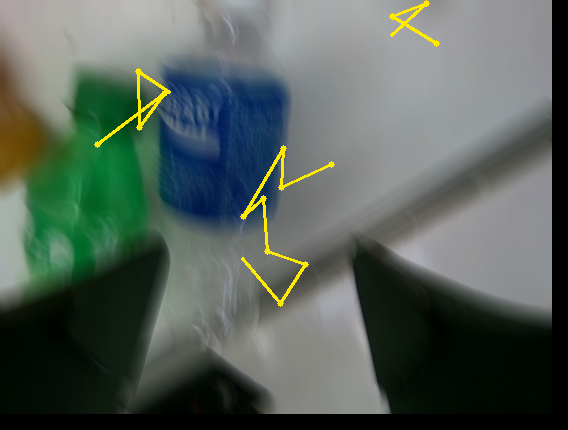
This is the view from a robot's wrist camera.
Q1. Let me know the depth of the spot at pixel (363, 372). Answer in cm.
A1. Roughly 35.1 cm from the viewpoint.

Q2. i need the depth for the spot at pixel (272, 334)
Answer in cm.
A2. It's 30.0 cm away.

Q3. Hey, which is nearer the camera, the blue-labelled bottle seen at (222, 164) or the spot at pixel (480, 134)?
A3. Going with the blue-labelled bottle seen at (222, 164).

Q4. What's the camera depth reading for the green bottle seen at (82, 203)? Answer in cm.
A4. Its depth is about 15.7 cm.

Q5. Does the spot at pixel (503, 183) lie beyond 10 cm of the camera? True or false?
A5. True

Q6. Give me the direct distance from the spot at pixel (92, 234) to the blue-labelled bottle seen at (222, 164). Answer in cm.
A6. I'd say 7.1 cm.

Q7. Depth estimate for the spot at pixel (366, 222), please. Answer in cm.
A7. Estimated at 26.2 cm.

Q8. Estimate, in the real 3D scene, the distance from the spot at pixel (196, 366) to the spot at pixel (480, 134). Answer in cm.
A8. Roughly 31.0 cm.

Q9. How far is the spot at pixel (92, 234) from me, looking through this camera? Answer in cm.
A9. Roughly 15.9 cm.

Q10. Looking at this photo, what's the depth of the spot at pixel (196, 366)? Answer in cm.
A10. The camera is 32.1 cm from the spot at pixel (196, 366).

